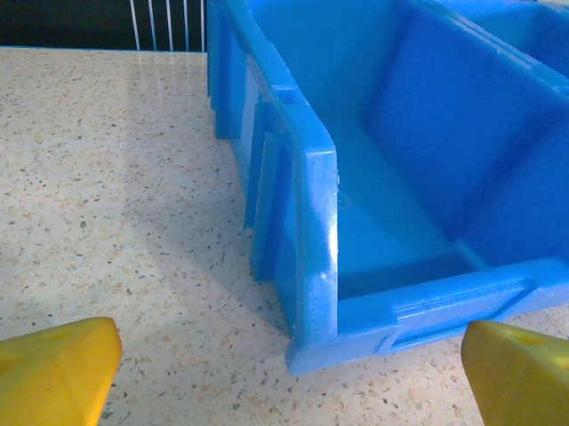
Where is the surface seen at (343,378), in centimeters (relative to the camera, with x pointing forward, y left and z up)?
(16.7, -2.9, -8.1)

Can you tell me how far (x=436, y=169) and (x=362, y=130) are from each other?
93mm

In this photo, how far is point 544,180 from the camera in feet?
0.576

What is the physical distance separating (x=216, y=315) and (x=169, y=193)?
9.6 centimetres

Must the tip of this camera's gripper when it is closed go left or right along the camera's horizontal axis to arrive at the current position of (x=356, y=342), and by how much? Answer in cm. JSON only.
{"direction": "right", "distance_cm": 2.5}

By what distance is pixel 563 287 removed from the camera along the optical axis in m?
0.160

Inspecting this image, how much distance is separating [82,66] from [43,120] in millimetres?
95

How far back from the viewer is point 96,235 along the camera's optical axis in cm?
20.1

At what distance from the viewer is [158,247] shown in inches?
7.98

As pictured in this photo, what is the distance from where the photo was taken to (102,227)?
206mm

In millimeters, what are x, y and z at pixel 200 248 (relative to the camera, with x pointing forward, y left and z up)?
(207, 50, -21)

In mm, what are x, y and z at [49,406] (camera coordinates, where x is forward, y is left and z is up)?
(68, 47, -38)

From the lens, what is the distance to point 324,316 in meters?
0.116

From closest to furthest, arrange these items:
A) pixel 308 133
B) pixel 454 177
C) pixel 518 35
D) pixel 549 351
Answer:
pixel 549 351, pixel 308 133, pixel 454 177, pixel 518 35

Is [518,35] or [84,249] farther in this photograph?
[518,35]

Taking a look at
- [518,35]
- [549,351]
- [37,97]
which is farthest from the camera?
[518,35]

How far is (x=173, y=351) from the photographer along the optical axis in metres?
0.164

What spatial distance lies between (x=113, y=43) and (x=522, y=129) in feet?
1.346

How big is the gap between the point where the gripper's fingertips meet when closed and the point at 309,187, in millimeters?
44

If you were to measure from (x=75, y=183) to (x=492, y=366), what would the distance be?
243mm

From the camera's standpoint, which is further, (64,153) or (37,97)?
(37,97)

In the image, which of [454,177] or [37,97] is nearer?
[454,177]

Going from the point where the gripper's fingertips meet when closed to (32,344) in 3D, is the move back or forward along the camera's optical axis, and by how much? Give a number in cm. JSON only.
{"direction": "back", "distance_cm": 2.0}

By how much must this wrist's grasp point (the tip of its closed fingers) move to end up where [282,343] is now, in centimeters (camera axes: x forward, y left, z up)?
(8.1, 0.2, -3.2)

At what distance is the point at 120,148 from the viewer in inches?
10.10

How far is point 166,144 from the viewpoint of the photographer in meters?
0.268

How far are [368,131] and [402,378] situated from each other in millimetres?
212
